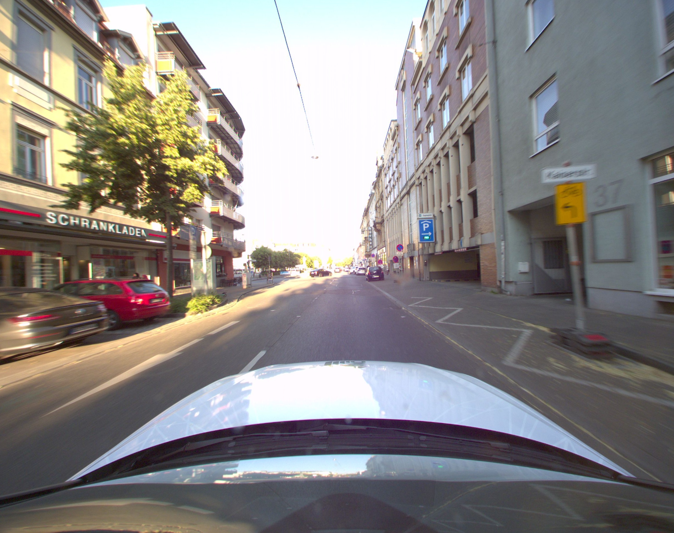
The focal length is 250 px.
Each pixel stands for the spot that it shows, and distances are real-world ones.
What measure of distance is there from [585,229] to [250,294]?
56.6ft

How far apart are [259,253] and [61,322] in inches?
2149

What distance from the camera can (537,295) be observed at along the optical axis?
9.30 m

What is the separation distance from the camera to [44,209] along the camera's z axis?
9.43 meters

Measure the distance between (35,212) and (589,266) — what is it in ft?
58.4

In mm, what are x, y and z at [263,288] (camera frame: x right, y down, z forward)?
(-7306, 2137, 23550)

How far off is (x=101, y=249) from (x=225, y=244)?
10318mm

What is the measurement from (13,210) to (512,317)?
16.0 metres

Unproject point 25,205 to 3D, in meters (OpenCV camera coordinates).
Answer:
(-12.58, -2.32, 10.02)

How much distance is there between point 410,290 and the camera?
48.3 feet

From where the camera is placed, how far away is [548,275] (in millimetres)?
9417

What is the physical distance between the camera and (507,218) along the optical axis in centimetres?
959

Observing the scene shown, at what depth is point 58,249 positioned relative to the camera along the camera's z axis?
440 inches

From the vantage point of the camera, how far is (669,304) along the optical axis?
5077 mm

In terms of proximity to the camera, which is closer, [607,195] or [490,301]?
[607,195]

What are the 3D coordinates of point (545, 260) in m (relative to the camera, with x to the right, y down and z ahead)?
(7.69, -0.17, 9.52)

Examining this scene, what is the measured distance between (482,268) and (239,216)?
23519mm

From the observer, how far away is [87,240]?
1120 centimetres

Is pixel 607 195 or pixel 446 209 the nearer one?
pixel 607 195

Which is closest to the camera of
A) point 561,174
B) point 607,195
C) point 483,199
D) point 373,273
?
point 561,174

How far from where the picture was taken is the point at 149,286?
27.4 feet

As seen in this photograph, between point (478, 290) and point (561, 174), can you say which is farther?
point (478, 290)

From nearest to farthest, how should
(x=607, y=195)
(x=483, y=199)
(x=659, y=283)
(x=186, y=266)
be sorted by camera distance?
(x=659, y=283) < (x=607, y=195) < (x=483, y=199) < (x=186, y=266)
